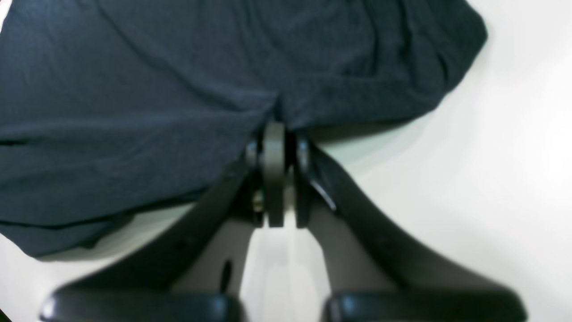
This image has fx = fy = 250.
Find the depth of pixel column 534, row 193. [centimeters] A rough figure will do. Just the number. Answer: 11
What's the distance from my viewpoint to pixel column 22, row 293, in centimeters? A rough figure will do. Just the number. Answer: 24
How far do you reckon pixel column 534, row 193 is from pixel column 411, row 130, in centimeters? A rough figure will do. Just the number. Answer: 6
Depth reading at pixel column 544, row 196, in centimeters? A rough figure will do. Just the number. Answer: 11
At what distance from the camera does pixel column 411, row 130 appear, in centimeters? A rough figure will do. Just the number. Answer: 14
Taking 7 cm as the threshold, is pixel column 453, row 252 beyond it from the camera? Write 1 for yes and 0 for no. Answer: 1
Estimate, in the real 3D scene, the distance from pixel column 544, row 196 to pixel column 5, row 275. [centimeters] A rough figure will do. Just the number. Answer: 47
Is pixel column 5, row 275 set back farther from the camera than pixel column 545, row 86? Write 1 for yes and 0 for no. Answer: 1
